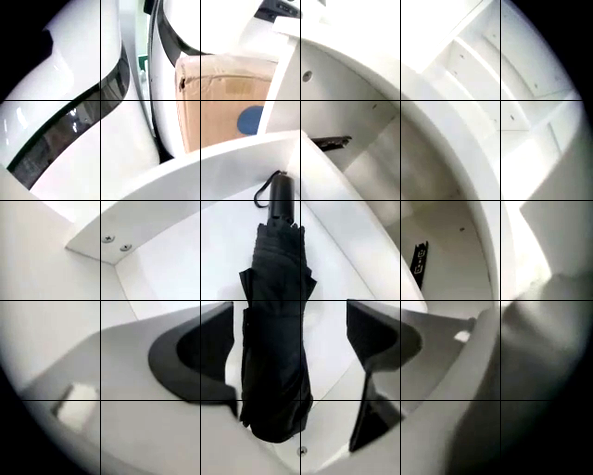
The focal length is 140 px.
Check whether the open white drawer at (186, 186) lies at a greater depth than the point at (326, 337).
no

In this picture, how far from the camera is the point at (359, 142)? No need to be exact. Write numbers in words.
forty-two centimetres

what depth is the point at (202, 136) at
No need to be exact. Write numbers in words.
twenty centimetres

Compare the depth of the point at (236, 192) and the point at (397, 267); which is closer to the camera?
the point at (397, 267)

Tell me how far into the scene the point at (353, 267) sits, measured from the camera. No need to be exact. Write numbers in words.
twenty-two centimetres

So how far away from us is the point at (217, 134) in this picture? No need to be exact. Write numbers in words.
twenty-two centimetres

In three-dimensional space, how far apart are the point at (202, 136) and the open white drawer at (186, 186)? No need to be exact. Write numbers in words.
seventeen centimetres

